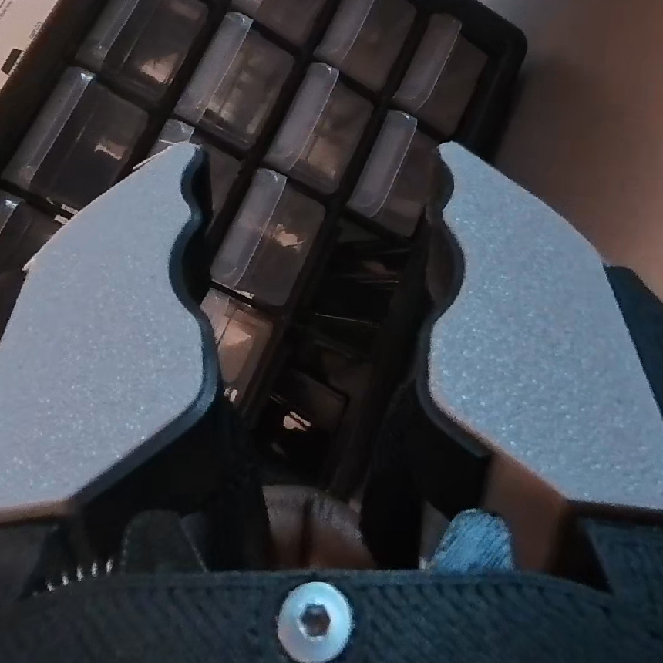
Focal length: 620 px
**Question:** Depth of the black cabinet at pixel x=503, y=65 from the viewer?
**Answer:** 30.3 centimetres

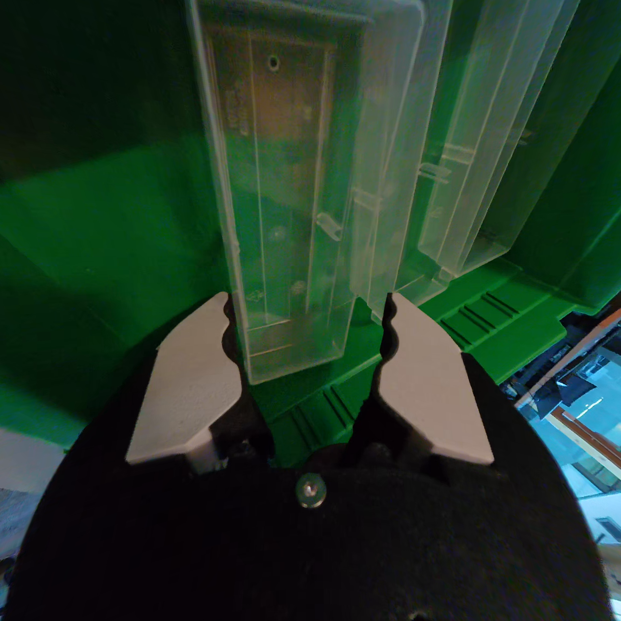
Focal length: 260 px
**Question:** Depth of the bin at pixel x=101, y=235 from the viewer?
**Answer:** 9.9 centimetres

